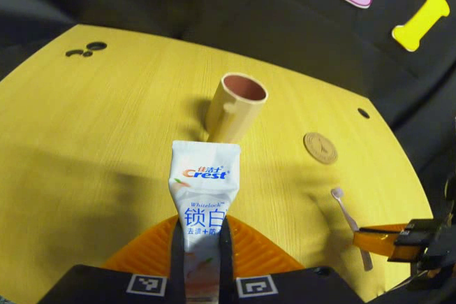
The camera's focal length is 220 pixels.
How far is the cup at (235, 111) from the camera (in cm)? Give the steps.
True size ≈ 6.9 cm
Edges: (212, 101), (253, 119)
Size in pixels = √((253 - 212)² + (119 - 101)²) = 45 px
Depth = focal length × true size / size in pixels = 220 × 6.9 / 45 = 33.7 cm
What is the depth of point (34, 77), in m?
0.350
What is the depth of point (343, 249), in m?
0.261
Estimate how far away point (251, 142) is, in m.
0.384
